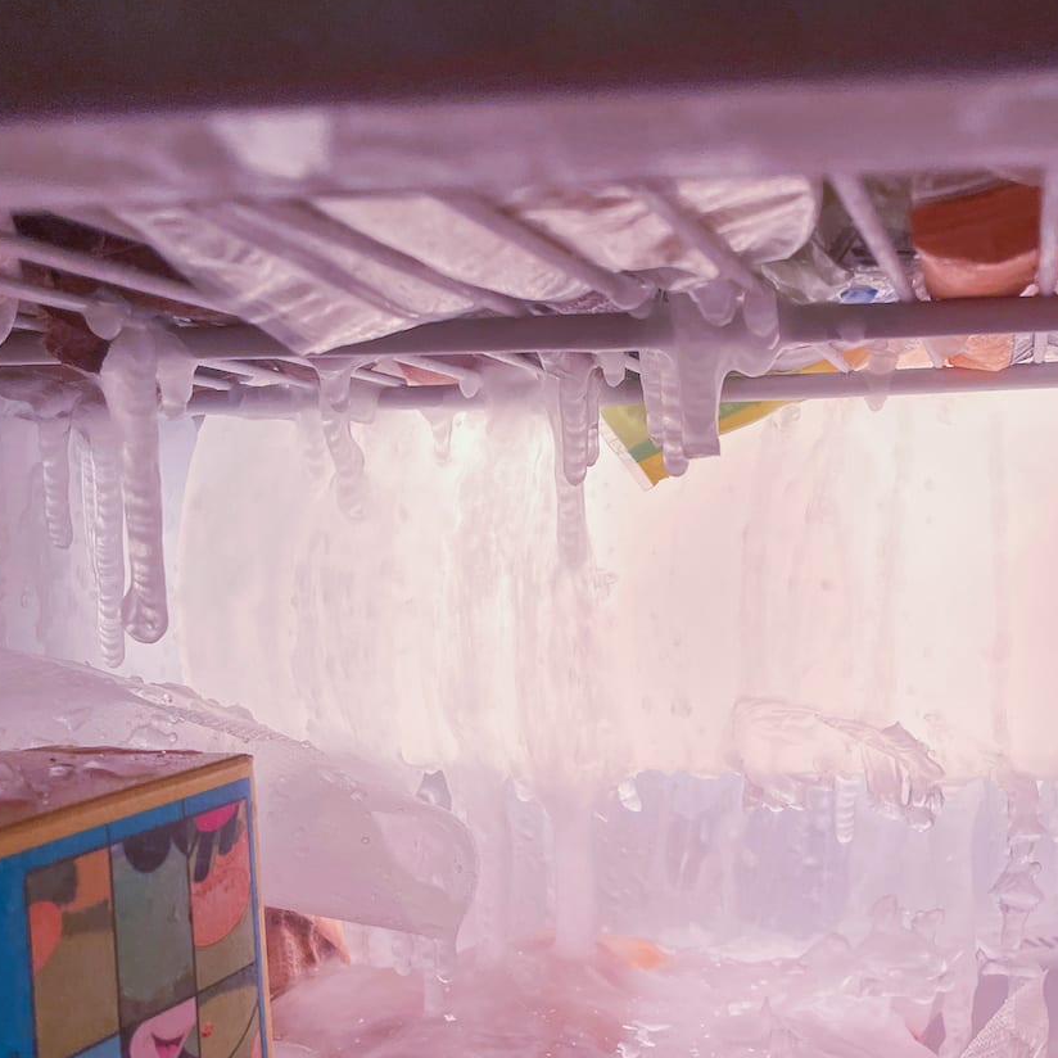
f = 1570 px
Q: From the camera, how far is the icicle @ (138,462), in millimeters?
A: 439
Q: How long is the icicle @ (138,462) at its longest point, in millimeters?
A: 93
